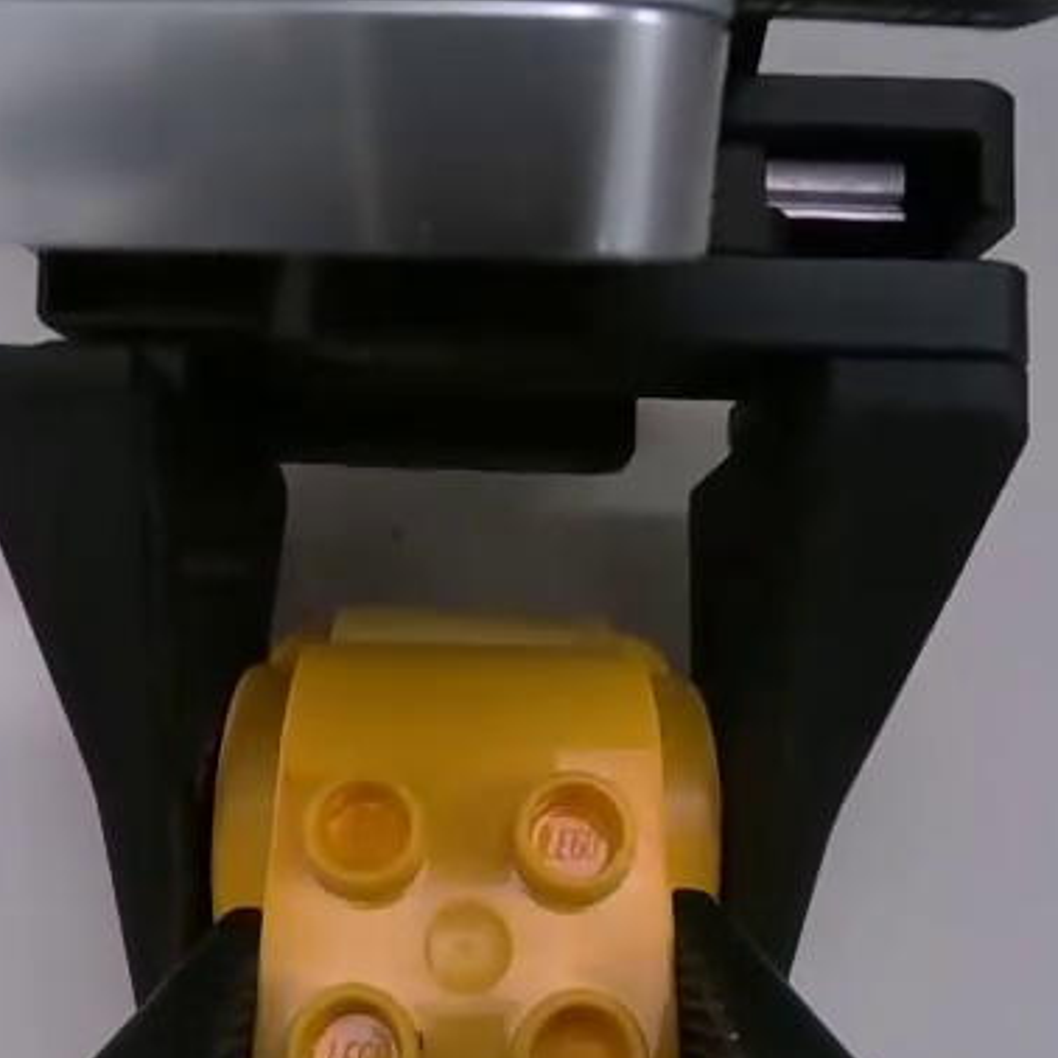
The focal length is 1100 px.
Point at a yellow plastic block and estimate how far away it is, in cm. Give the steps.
Pixel: (457, 801)
Endpoints: (264, 922), (670, 922)
Apparent size = 670 - 264 = 406 px
Actual size ≈ 3.2 cm
Distance = focal length * actual size / apparent size = 1100 * 3.2 / 406 = 8.7 cm
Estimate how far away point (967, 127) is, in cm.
10.1
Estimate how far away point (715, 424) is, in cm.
18.6
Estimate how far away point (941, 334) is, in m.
0.092
